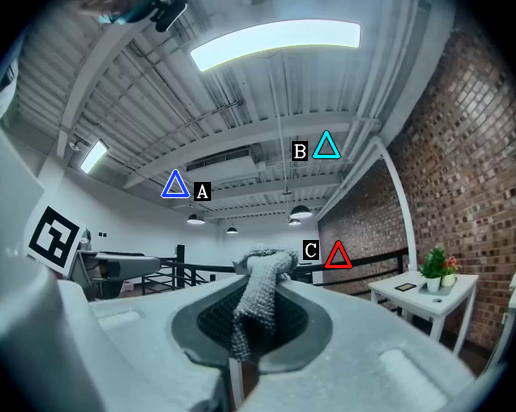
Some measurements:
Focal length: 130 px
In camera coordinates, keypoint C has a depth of 3.8 m.
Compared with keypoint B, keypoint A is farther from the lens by 1.1 m.
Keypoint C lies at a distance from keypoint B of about 3.5 m.
